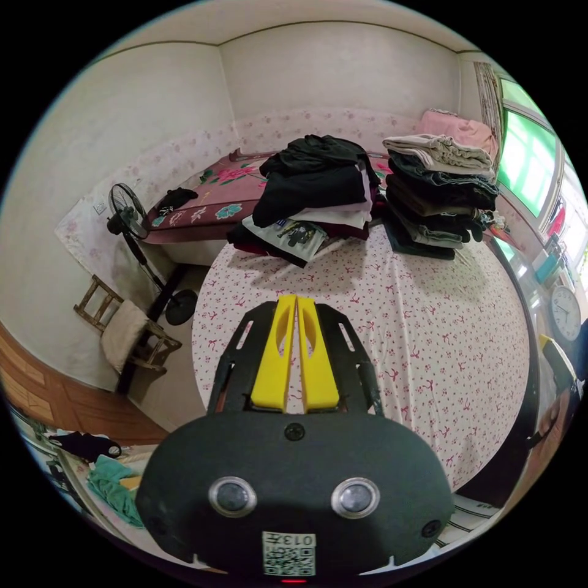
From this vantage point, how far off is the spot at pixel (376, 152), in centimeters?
160.5 centimeters
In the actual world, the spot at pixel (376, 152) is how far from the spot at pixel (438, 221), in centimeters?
213.4 centimeters
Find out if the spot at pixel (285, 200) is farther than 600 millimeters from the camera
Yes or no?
no
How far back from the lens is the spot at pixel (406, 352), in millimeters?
339 millimeters
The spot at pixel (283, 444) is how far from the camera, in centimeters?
4.3 centimeters
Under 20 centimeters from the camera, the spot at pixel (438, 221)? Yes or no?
no
